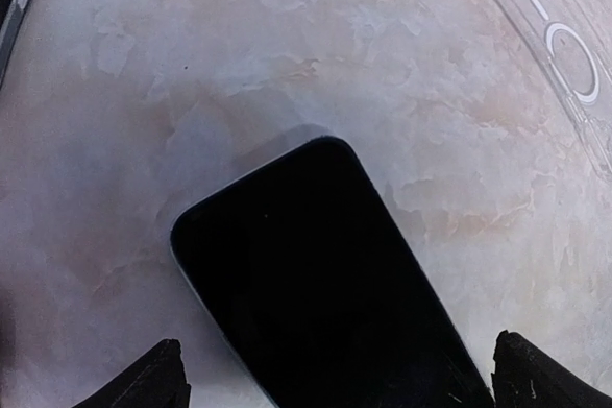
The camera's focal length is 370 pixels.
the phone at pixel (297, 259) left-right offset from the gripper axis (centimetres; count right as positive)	-1.3
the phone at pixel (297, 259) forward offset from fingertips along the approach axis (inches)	1.2
